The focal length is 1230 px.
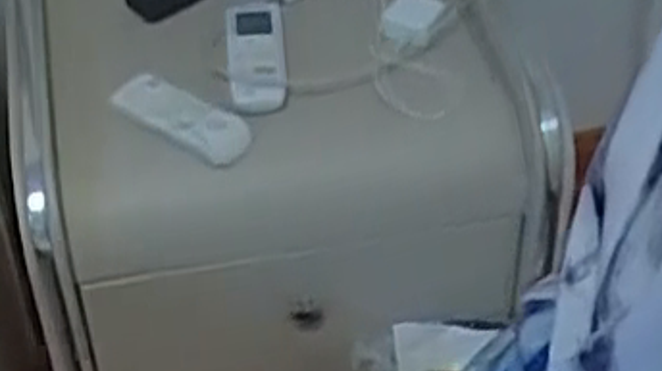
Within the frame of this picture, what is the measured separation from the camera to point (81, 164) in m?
1.114

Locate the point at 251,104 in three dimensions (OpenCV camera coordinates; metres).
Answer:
(-0.074, -0.075, 1.138)

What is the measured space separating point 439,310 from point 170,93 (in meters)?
0.347

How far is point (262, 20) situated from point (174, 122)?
17.9cm

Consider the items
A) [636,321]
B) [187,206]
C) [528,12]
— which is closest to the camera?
[636,321]

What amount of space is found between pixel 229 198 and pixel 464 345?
28.2cm

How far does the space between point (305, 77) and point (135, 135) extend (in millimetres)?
169

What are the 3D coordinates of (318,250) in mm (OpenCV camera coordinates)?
(-12, 61, 1145)

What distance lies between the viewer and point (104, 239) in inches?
43.08

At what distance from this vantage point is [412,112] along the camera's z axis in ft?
3.816

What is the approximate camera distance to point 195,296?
1.147 m

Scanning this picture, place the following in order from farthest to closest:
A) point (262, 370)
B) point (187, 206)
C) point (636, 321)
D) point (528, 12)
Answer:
point (528, 12) > point (262, 370) > point (187, 206) > point (636, 321)

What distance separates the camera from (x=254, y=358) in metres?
1.198

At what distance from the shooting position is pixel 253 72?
1.184 m

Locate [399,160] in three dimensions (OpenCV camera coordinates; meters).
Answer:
(0.063, -0.023, 1.155)

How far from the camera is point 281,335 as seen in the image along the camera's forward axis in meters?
1.188

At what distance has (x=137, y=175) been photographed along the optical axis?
1.090 metres

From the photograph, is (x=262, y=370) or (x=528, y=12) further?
(x=528, y=12)

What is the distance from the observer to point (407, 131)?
115.6 centimetres

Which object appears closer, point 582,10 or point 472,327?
point 472,327

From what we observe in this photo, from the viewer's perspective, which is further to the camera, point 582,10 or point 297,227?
point 582,10

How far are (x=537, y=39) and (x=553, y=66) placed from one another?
0.055 metres

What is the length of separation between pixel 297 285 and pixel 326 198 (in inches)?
3.59
